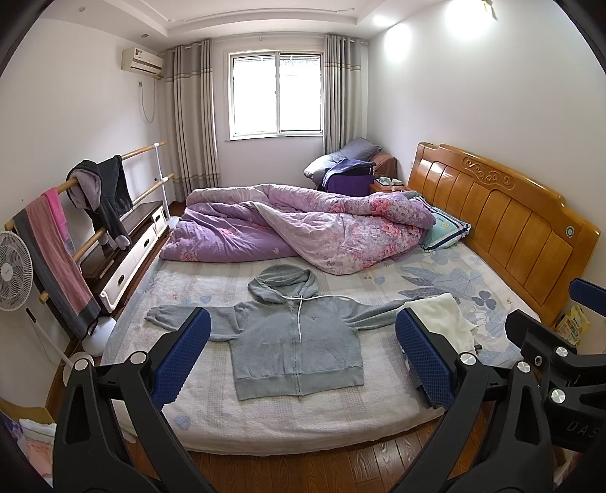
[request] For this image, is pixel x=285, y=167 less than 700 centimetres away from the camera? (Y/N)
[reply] Y
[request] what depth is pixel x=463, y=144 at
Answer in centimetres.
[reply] 135.6 centimetres
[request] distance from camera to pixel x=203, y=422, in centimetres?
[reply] 49.5 centimetres
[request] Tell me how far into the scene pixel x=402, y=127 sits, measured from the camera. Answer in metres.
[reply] 2.237 metres
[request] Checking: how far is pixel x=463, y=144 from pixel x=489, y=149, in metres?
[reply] 0.297 metres
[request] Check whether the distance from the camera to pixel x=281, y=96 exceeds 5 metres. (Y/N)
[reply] N
